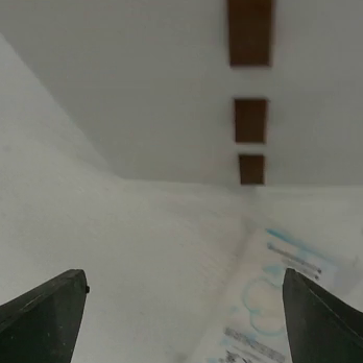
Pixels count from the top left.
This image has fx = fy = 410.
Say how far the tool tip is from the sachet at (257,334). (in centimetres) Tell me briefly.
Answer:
Distance from the fingertips to the sachet at (257,334): 20.1 centimetres.
